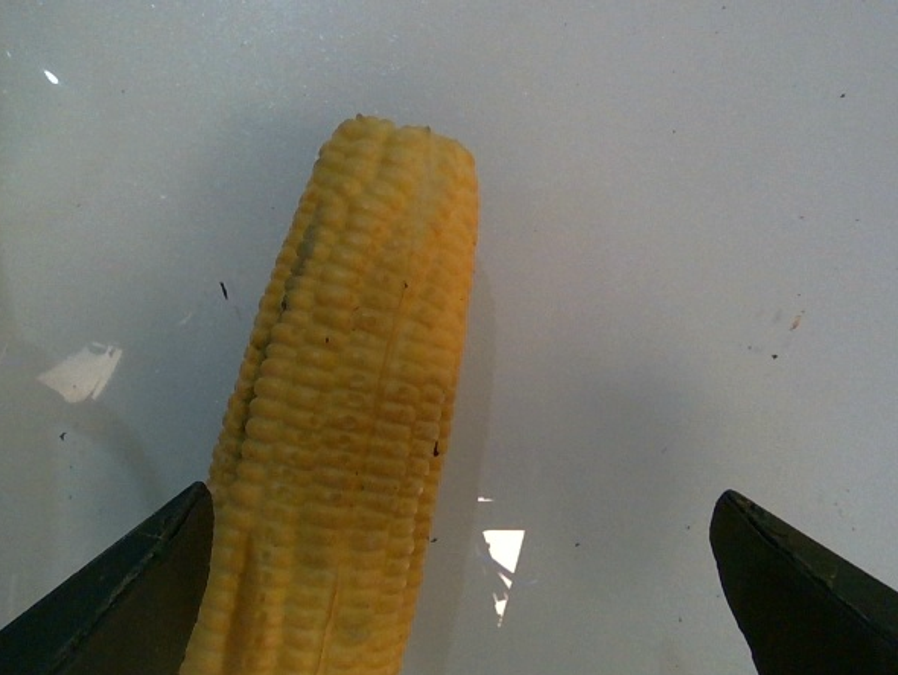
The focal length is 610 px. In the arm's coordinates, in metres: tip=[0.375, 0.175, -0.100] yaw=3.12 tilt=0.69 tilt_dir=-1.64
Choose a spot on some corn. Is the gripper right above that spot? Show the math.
Corn: pixel (343, 442)
Going straight down, the gripper lands at: (443, 502)
Error right in the image ≈ -0.021 m
Error up in the image ≈ 0.012 m
Image right, in the arm's axes = (cos(yaw), sin(yaw)) = (cos(3.12), sin(3.12)) = (-1.000, 0.022)
Image up, in the arm's axes = (-sin(yaw), cos(yaw)) = (-0.022, -1.000)
Move = error right * image right + error up * image up = -0.021 * (-1.000, 0.022) + 0.012 * (-0.022, -1.000) = (0.021, -0.012) m
New position = tip + move = (0.375, 0.175) + (0.021, -0.012) = (0.396, 0.163) m
Distance to move = sqrt(0.021^2 + (-0.012)^2) = 0.024 m
Lined up (within 0.02 m)? 0.024 >= 0.02, so no
